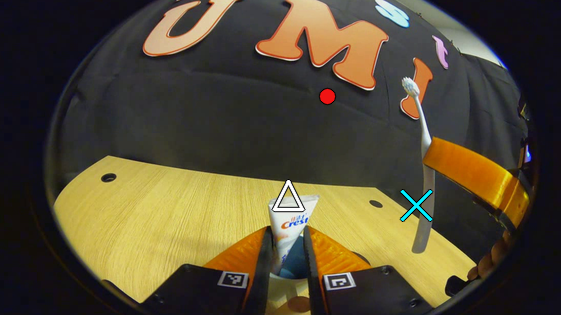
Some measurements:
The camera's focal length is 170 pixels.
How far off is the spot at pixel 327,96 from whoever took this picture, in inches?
Judging by eye, the spot at pixel 327,96 is 16.7 inches from the camera.
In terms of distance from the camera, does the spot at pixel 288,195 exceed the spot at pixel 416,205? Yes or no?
No
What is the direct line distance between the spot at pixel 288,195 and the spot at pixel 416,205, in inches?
The real-world distance between the spot at pixel 288,195 and the spot at pixel 416,205 is approximately 27.6 inches.
